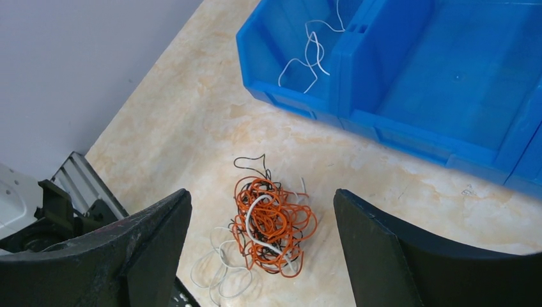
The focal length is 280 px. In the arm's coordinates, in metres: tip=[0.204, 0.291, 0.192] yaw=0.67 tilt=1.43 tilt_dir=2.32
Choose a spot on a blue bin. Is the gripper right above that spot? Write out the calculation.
Blue bin: at (429, 87)
Where the gripper would land: (342, 254)
Error right in the picture ≈ 0.128 m
Error up in the picture ≈ 0.171 m
Picture right, in the arm's axes = (cos(yaw), sin(yaw)) = (cos(0.67), sin(0.67)) = (0.784, 0.621)
Picture up, in the arm's axes = (-sin(yaw), cos(yaw)) = (-0.621, 0.784)
Move = error right × picture right + error up × picture up = 0.128 × (0.784, 0.621) + 0.171 × (-0.621, 0.784) = (-0.006, 0.214) m
New position = tip + move = (0.204, 0.291) + (-0.006, 0.214) = (0.198, 0.505) m
Length of the move = √((-0.006)² + 0.214²) = 0.214 m
Lined up (within 0.02 m)? 0.214 ≥ 0.02, so no
